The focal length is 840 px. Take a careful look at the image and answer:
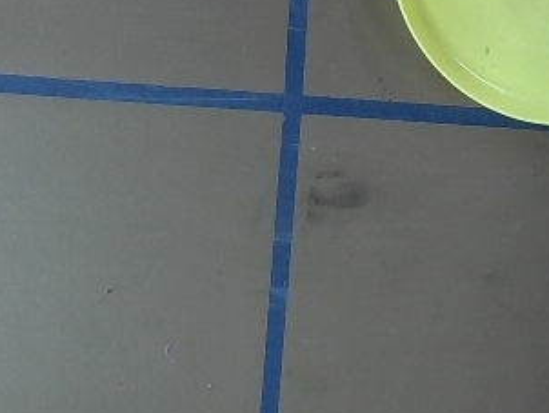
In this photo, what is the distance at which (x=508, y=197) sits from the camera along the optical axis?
1.488ft

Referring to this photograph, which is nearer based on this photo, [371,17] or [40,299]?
[371,17]

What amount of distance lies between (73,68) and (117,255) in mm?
103

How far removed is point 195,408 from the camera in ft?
1.57

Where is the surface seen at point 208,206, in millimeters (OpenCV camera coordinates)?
(-36, 0, 458)

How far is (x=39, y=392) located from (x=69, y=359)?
2.6 centimetres

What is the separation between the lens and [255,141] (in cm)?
45.1

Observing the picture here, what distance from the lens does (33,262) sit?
466 mm

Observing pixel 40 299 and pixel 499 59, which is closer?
pixel 499 59

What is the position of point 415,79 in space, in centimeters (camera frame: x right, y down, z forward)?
(7.5, -6.8, 44.3)

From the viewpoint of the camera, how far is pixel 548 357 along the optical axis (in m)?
0.47

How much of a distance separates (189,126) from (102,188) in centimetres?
5.8

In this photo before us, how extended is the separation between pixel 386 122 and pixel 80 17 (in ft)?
0.56

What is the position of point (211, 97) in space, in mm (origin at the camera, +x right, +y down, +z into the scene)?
(-33, -58, 447)

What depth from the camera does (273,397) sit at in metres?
0.48

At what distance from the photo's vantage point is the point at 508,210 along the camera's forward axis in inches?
17.90

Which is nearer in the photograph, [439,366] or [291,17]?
[291,17]

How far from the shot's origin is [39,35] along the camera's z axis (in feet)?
1.45

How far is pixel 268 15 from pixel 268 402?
214 millimetres

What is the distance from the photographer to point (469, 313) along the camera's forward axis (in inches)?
18.35

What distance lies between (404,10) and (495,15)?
0.172 ft
